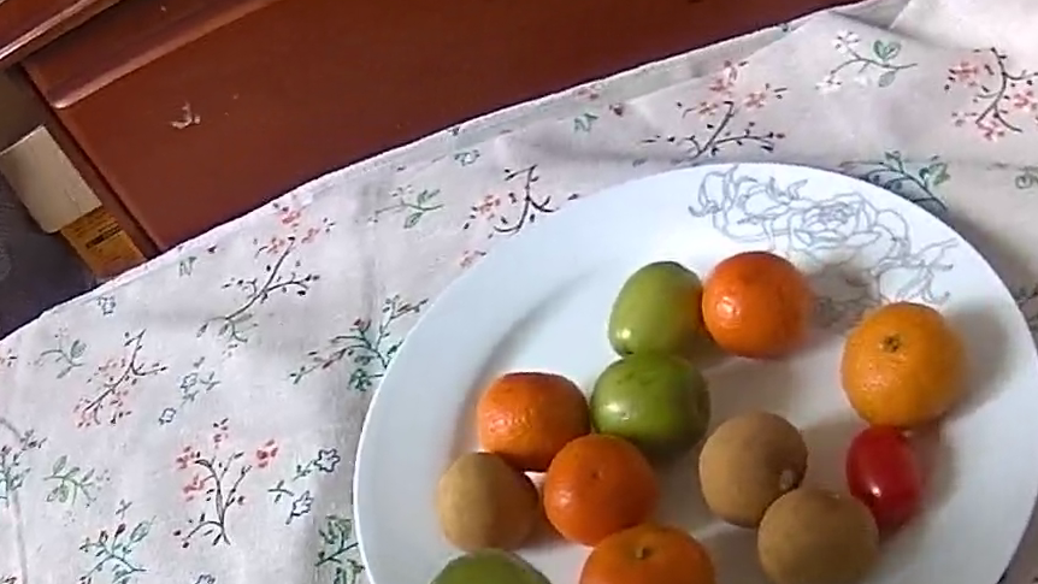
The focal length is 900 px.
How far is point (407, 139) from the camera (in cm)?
39.4
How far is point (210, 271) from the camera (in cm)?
41.0
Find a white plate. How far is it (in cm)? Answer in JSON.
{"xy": [534, 308], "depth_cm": 30.4}
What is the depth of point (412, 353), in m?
0.303
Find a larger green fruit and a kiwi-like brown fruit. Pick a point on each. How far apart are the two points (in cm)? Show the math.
Larger green fruit: pixel (660, 302), depth ≈ 25.9 cm
Kiwi-like brown fruit: pixel (754, 454), depth ≈ 21.5 cm
Offset across the image ≈ 4.5 cm
Depth offset = 25.9 − 21.5 = 4.4 cm
Distance = √(offset across the image² + depth offset²) = √(4.5² + 4.4²) = 6.3 cm
